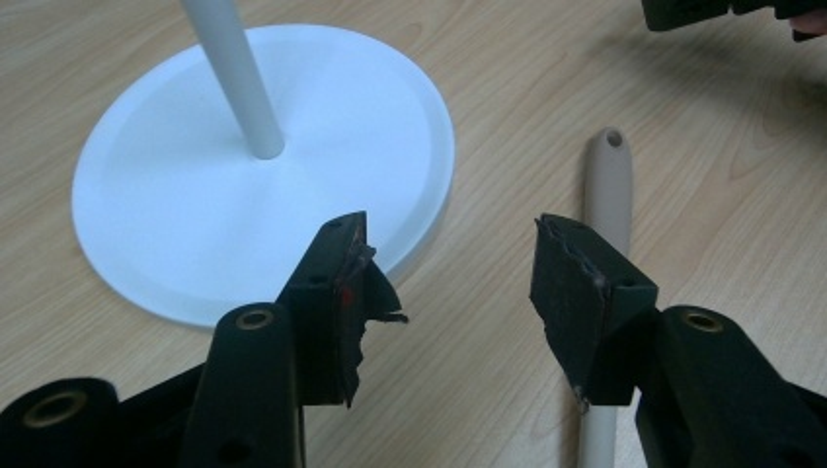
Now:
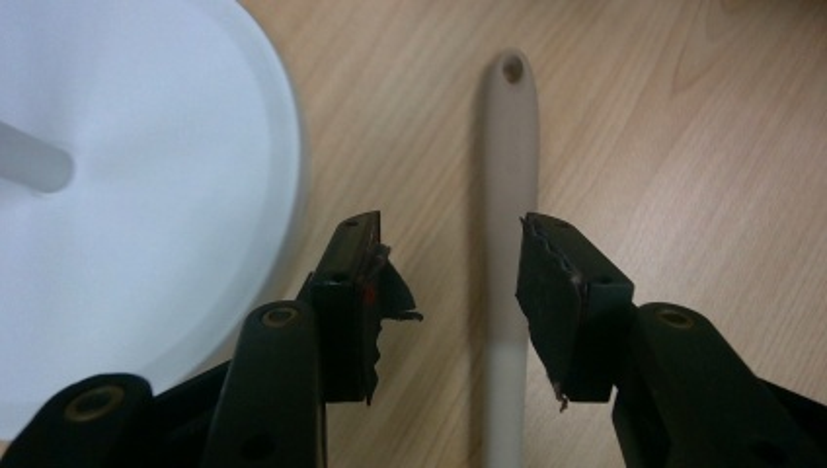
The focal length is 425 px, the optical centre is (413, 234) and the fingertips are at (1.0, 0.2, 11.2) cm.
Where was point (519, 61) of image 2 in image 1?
[619, 135]
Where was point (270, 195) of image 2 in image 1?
[425, 194]
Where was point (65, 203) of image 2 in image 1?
[269, 170]
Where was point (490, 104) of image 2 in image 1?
[597, 157]
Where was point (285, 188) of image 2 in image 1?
[440, 189]
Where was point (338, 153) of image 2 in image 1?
[475, 175]
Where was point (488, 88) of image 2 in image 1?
[595, 149]
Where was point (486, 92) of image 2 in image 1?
[593, 150]
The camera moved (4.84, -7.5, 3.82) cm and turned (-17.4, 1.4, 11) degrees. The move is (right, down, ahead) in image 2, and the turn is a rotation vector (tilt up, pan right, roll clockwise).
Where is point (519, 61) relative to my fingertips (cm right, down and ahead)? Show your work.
In image 1: (619, 135)
Lens distortion: small
Corrected for the turn = (619, 135) rotated by (17.4, -1.4, -11) degrees = (596, -58)
Parallax in y = -58 − 61 = -119 px
Pixels from centre = -58 − 234 = -292 px
Depth = (focal length × move down − pixels from centre × move ahead) ÷ parallax = (425 × (-7.5) − (-292) × 3.82) ÷ (-119) = (-3187.5 − (-1115.44)) ÷ (-119) = -2072.06 ÷ (-119) = 17.4 cm
Right of the camera = (x − centre x) × depth ÷ focal length = (519 − 413) × 17.4 ÷ 425 = 4.3 cm
Down from the camera = (y − centre y) × depth ÷ focal length = (61 − 234) × 17.4 ÷ 425 = -7.1 cm
Offset = (right, down, depth) − fingertips = (4.3, -7.1, 17.4) − (1.0, 0.2, 11.2) = (3.3, -7.3, 6.2) cm
Would closing now pinch that exact spot? no
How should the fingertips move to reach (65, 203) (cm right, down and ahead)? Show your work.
In image 1: (269, 170)
Lens distortion: small
Corrected for the turn = (269, 170) rotated by (17.4, -1.4, -11) degrees = (220, 61)
Parallax in x = 220 − 65 = 155 px
Pixels from centre = 220 − 413 = -193 px
Depth = (focal length × move right − pixels from centre × move ahead) ÷ parallax = (425 × 4.84 − (-193) × 3.82) ÷ 155 = (2057 − (-737.26)) ÷ 155 = 2794.26 ÷ 155 = 18.0 cm
Right of the camera ≈ -14.9 cm
Down from the camera ≈ -1.3 cm
Offset = (right, down, depth) − fingertips = (-14.9, -1.3, 18.0) − (1.0, 0.2, 11.2) = (-15.9, -1.5, 6.8) cm
Would closing now pinch that exact spot? no
